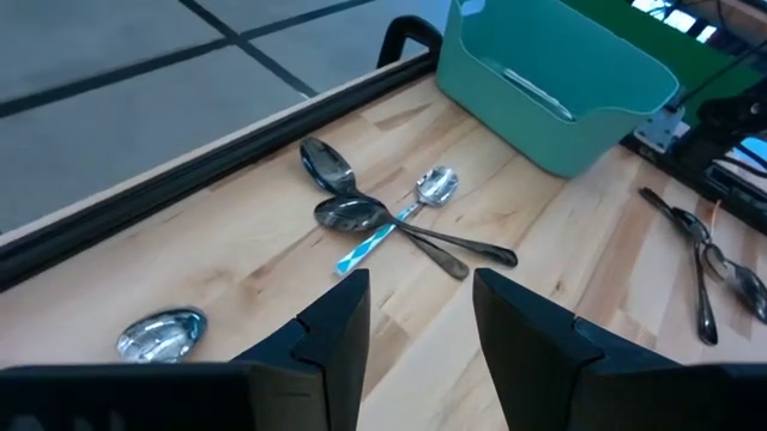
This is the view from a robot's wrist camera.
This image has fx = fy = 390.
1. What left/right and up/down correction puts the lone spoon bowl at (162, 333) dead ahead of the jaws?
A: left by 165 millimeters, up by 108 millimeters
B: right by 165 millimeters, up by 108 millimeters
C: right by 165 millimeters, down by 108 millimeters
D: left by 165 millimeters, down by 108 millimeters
D
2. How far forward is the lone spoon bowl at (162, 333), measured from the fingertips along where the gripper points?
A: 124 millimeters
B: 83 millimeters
A
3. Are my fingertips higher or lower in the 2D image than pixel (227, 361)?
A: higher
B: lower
A
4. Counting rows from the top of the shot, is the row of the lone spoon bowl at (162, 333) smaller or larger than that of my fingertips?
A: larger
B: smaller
A
